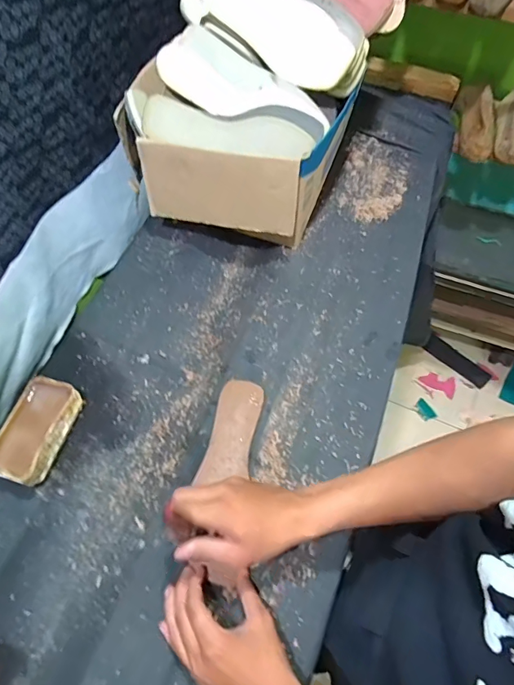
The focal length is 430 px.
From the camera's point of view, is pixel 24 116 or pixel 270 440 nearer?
pixel 270 440

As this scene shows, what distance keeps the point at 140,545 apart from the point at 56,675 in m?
0.15

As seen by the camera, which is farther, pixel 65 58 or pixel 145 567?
pixel 65 58

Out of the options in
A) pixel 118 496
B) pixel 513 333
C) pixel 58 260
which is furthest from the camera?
pixel 513 333

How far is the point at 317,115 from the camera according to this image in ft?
2.00

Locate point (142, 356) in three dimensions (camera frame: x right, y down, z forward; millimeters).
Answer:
(-168, 21, 635)

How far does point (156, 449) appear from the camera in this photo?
1.919 ft

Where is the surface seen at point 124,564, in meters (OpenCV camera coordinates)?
(-0.157, 0.262, 0.509)

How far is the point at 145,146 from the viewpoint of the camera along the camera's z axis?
593mm

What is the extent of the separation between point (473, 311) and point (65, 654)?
1.23 metres

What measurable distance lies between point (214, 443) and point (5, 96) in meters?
0.59

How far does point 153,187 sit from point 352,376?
0.40 m

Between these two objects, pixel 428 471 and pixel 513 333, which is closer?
pixel 428 471

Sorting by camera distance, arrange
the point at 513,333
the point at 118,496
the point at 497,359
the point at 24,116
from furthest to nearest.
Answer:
1. the point at 497,359
2. the point at 513,333
3. the point at 24,116
4. the point at 118,496

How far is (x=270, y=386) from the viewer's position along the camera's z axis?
60.7 centimetres

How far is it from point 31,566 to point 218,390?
30.6cm

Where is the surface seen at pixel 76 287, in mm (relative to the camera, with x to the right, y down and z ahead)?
(-405, -124, 968)

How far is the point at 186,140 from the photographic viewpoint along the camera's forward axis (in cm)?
59.1

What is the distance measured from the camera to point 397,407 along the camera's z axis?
1.53 meters

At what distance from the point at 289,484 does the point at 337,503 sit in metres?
0.12

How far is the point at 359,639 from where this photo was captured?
0.42m

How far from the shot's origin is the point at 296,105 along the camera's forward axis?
60.1 cm

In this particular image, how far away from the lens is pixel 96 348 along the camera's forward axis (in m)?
0.63
